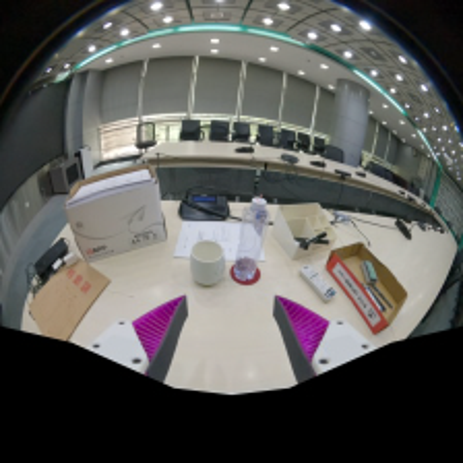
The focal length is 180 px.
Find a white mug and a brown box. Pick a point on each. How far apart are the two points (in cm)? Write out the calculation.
White mug: at (213, 267), depth ≈ 42.6 cm
Brown box: at (368, 311), depth ≈ 37.6 cm
Difference across the image ≈ 47.6 cm
Depth difference = 42.6 − 37.6 = 5.0 cm
Total distance = √(difference across the image² + depth difference²) = √(47.6² + 5.0²) = 47.9 cm
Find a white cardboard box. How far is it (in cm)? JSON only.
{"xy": [114, 213], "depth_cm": 43.4}
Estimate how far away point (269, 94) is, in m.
4.052
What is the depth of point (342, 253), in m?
0.566
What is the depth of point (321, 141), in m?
5.021
